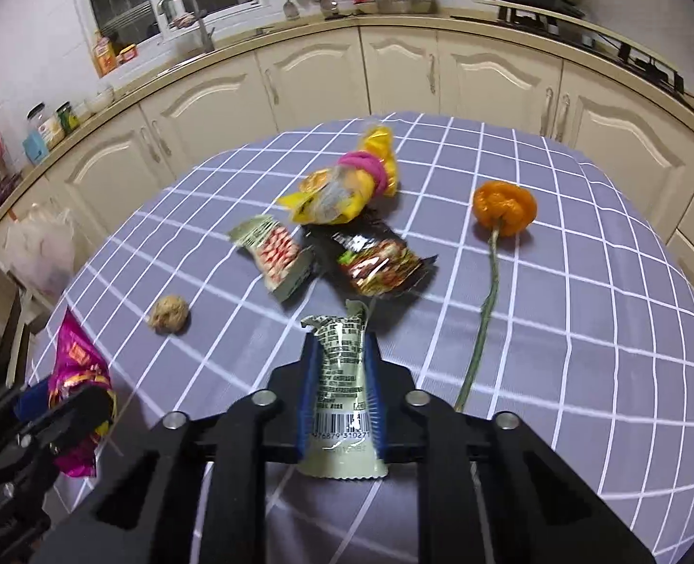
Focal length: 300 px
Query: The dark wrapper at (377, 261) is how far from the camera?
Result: ~13.8 centimeters
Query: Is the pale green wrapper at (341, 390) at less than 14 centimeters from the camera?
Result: yep
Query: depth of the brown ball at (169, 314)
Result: ~14.3 centimeters
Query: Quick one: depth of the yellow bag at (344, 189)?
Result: ~14.4 centimeters
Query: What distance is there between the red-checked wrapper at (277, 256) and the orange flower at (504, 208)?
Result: ~12.3 centimeters
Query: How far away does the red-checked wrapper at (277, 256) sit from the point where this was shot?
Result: ~15.5 centimeters
